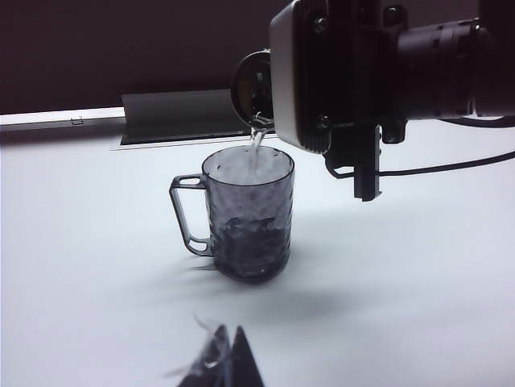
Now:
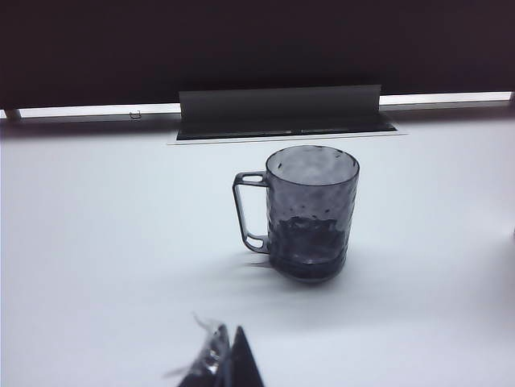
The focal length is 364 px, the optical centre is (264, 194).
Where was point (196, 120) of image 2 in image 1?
[140, 124]
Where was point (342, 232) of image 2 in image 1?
[281, 230]
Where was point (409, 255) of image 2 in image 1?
[350, 247]
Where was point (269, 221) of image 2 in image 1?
[210, 223]
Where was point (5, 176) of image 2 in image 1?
out of view
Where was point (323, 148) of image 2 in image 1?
[261, 148]
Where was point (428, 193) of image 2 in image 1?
hidden
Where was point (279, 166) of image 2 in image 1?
[218, 167]
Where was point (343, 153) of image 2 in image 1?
[279, 152]
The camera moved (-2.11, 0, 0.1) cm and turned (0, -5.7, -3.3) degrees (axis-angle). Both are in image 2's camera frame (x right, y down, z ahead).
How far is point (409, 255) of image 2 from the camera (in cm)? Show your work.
Match in image 1: (350, 247)
Lens distortion: small
Corrected for the turn = (350, 247) rotated by (0, 5.7, 3.3) degrees = (386, 255)
Parallax in x = 386 - 409 = -23 px
Pixels from centre = 386 - 264 = 122 px
Depth = (focal length * move right - pixels from centre * move ahead) / parallax = (364 * (-2.11) - 122 * 0.1) / (-23) = (-768.04 - 12.2) / (-23) = -780.24 / (-23) = 33.9 cm
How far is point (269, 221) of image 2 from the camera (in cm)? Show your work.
Match in image 1: (210, 223)
Lens distortion: small
Corrected for the turn = (210, 223) rotated by (0, 5.7, 3.3) degrees = (245, 221)
Parallax in x = 245 - 269 = -24 px
Pixels from centre = 245 - 264 = -19 px
Depth = (focal length * move right - pixels from centre * move ahead) / parallax = (364 * (-2.11) - (-19) * 0.1) / (-24) = (-768.04 - (-1.9)) / (-24) = -766.14 / (-24) = 31.9 cm
